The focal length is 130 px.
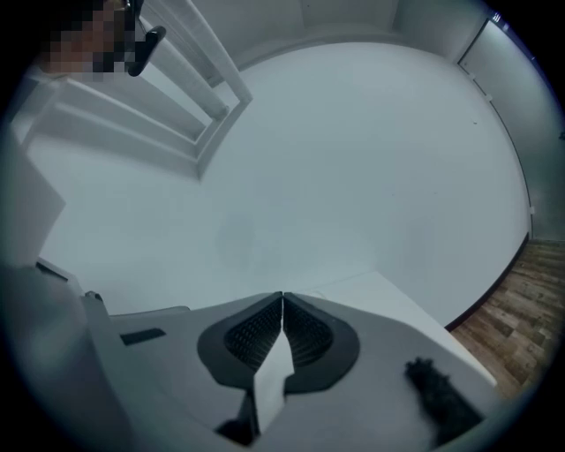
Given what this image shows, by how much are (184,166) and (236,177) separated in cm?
37.0

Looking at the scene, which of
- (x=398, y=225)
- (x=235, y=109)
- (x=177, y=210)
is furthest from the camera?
(x=235, y=109)

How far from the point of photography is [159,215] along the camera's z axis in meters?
0.485

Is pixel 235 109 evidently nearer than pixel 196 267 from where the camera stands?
No

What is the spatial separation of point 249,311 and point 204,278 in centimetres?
71.9

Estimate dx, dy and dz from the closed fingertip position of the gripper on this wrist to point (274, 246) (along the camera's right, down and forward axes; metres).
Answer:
(-0.035, 0.052, 0.557)

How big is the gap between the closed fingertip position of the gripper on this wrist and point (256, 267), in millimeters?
625

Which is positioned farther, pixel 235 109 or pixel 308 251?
pixel 235 109

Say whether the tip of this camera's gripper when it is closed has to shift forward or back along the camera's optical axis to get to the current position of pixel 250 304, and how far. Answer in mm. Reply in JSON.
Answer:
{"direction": "back", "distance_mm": 24}

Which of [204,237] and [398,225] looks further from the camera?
[204,237]

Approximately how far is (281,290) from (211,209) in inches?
24.46

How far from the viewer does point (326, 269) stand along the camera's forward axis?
1.979ft

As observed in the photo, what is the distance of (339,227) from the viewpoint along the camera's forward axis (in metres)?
0.585

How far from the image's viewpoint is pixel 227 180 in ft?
2.388

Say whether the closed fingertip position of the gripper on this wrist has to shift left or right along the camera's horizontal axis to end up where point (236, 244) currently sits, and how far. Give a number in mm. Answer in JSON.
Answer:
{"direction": "left", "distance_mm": 257}

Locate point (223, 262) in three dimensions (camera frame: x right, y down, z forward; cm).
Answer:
(-35.6, 22.0, 74.6)

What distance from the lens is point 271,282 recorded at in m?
0.672

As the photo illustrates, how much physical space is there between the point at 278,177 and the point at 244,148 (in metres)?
0.295

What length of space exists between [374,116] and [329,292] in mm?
935

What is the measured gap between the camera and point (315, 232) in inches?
24.14

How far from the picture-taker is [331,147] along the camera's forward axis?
583mm

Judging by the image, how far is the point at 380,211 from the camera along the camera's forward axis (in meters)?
0.535

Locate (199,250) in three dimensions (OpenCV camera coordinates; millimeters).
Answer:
(-460, 135, 663)

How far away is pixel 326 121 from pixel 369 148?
26.7 centimetres

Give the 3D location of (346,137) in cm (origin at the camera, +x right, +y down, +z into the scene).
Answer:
(31.8, -44.7, 56.3)

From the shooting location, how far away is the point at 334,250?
1.947ft

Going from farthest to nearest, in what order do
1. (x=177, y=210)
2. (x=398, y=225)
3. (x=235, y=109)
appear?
1. (x=235, y=109)
2. (x=177, y=210)
3. (x=398, y=225)
